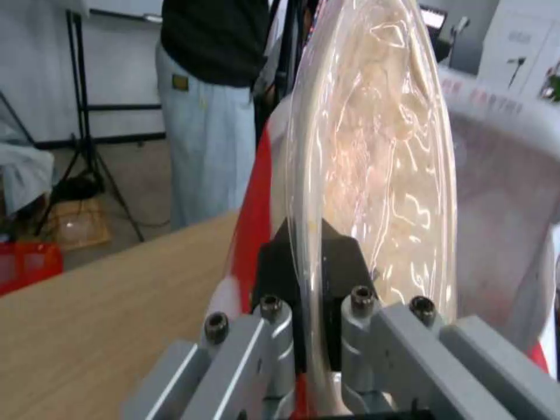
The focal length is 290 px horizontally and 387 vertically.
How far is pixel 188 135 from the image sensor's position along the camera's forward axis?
0.76m

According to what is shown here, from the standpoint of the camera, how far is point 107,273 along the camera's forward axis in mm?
419

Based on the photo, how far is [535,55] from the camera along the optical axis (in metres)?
4.21

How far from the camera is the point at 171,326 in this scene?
1.255ft

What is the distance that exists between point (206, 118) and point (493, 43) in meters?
5.55

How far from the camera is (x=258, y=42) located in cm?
78.5

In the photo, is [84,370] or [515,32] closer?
[84,370]

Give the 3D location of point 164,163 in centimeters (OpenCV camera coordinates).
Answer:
(-94.1, -30.7, 232.5)

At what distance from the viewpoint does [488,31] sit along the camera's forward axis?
4.50m

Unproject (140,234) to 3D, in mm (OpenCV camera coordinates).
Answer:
(-824, 95, 1683)

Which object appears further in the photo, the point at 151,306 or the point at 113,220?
the point at 113,220

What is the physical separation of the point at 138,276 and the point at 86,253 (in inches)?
52.35

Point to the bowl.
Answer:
(373,145)

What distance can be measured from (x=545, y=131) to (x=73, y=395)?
20.36 inches

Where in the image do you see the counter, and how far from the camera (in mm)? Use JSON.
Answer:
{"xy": [105, 315], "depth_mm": 373}

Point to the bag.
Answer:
(501, 175)

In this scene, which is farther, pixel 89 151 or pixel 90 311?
pixel 89 151

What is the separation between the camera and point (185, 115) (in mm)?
753

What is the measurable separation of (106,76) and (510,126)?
2.56m

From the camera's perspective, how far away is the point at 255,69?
80.2cm
